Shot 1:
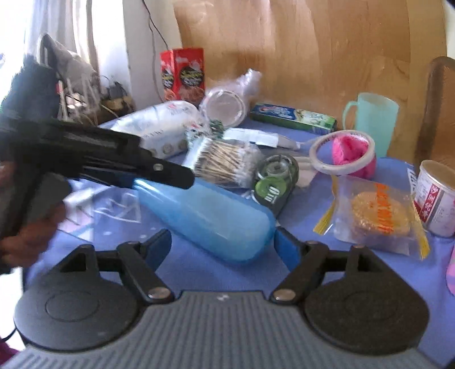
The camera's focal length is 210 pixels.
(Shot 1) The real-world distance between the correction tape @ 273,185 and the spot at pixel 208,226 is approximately 9.7 centimeters.
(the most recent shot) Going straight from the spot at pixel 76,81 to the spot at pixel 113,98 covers 23.5 centimeters.
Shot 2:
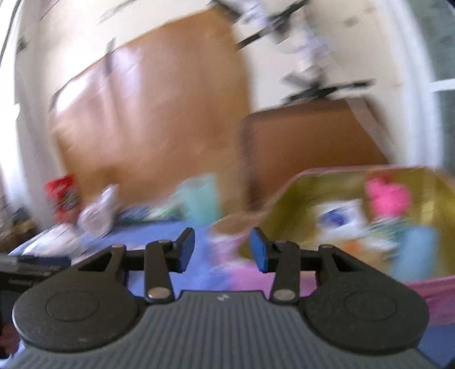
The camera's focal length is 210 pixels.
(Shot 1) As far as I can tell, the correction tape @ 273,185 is 20.5 centimeters from the camera.
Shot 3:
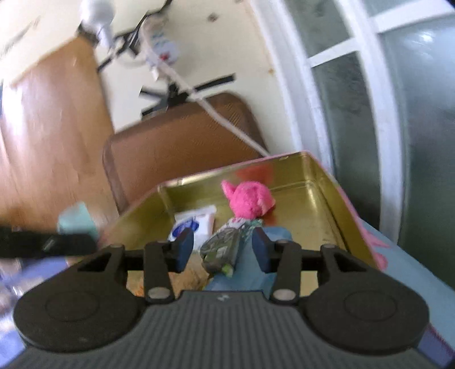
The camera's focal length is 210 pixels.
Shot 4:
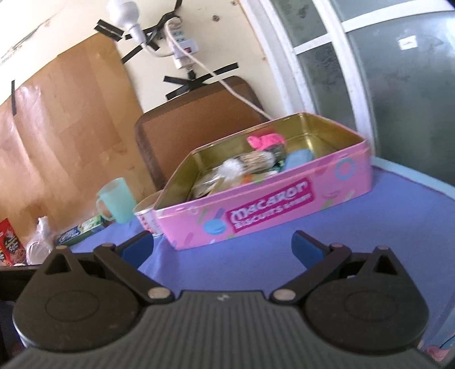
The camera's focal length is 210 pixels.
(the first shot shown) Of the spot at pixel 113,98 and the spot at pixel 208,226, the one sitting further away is the spot at pixel 113,98.
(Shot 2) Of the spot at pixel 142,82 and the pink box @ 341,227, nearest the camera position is the pink box @ 341,227.
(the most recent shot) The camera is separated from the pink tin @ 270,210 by 24.5 centimeters.
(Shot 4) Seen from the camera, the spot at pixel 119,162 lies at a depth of 55.7 centimeters.
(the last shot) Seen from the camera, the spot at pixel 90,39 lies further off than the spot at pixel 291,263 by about 23.4 centimeters.
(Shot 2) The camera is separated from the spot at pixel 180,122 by 53.8 centimeters.
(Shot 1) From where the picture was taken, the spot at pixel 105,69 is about 78.9 centimeters away.
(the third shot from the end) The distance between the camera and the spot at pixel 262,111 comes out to 47.1 centimeters.
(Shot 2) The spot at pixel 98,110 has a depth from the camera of 59.0 centimeters.
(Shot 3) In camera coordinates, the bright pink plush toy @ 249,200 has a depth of 30.6 centimeters.
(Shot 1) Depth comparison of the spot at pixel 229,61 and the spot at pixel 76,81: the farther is the spot at pixel 76,81.
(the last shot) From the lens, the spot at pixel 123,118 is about 52.6 centimeters away.
